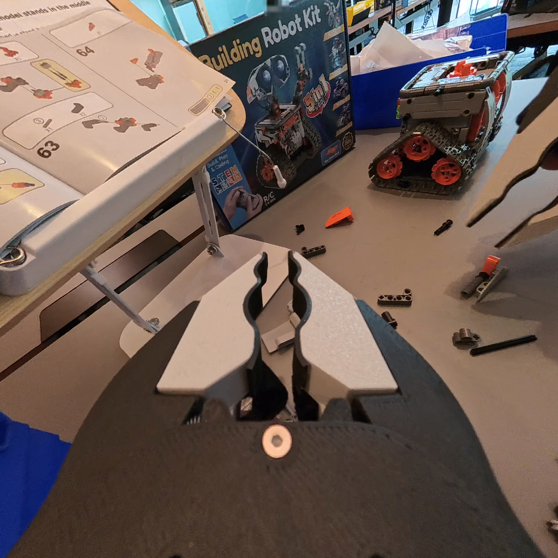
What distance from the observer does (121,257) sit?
0.461m

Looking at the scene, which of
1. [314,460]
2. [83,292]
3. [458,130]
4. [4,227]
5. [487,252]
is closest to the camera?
[314,460]

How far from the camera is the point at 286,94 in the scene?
0.353 meters

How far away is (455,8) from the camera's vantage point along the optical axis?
3359 millimetres

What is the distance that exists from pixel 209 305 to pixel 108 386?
1.52 inches

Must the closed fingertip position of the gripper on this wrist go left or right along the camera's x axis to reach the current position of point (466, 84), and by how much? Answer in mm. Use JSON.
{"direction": "right", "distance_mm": 204}

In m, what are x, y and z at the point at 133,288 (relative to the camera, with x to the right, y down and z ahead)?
(-0.237, 0.015, 0.381)

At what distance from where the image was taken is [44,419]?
0.264 meters

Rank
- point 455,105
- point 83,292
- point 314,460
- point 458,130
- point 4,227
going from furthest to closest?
point 83,292, point 458,130, point 455,105, point 4,227, point 314,460

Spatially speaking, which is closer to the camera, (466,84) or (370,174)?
(466,84)

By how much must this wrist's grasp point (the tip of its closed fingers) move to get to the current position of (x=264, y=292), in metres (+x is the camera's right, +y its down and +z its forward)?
(-0.018, 0.033, 0.140)

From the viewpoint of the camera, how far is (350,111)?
1.435 feet

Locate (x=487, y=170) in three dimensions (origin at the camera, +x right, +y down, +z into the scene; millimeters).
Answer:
(291, -152, 327)

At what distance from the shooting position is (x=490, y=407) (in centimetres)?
16.5

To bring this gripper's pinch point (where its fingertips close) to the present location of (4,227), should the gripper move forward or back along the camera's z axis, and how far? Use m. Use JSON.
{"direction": "back", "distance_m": 0.034}

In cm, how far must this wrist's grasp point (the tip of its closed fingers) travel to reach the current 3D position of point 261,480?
12.0

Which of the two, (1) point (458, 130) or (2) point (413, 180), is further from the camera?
(2) point (413, 180)

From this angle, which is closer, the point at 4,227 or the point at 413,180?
the point at 4,227

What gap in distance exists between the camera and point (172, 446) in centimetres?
4.8

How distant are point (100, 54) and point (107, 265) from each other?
36.0cm

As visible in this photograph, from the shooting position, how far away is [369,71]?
44.9cm

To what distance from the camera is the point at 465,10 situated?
3.317 m

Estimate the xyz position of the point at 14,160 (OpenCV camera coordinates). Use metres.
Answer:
(-0.153, -0.068, 0.136)

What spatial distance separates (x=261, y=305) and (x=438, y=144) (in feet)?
1.050

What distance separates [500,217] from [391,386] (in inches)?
12.56

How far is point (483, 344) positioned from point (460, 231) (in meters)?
0.142

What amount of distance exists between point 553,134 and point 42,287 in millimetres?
326
